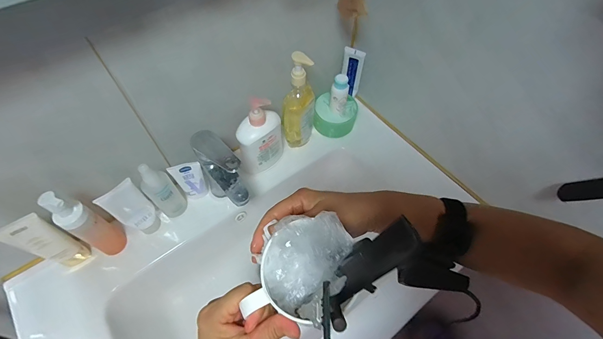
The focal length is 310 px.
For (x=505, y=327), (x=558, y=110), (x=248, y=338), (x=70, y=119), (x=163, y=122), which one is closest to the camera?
(x=248, y=338)

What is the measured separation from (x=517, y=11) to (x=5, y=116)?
0.68 meters

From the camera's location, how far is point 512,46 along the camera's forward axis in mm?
425

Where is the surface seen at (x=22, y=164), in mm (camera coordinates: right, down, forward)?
(-411, -8, 453)

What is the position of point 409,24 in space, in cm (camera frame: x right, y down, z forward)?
(19.3, -25.9, 55.0)

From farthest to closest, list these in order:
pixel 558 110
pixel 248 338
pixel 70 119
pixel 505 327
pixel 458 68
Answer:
pixel 505 327 → pixel 458 68 → pixel 70 119 → pixel 558 110 → pixel 248 338

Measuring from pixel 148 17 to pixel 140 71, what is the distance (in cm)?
9.0

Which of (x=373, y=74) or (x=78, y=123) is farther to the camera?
(x=373, y=74)

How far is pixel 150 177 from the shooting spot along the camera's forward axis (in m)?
0.50

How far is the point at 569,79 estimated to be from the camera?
15.34 inches

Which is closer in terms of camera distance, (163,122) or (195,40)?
(195,40)

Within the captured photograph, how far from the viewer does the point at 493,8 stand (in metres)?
0.42

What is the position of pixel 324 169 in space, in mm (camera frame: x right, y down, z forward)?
(52, 0, 700)

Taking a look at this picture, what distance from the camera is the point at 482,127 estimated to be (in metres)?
0.54

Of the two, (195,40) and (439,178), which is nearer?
(195,40)

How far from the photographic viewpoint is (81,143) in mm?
500

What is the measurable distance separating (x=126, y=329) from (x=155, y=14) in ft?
1.64

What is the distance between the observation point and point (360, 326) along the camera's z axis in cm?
50.7

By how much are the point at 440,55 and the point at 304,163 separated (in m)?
0.34

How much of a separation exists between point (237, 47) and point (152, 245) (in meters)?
0.41

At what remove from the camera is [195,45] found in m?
0.53

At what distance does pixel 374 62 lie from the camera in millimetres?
654

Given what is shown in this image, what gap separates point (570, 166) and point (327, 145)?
16.54 inches
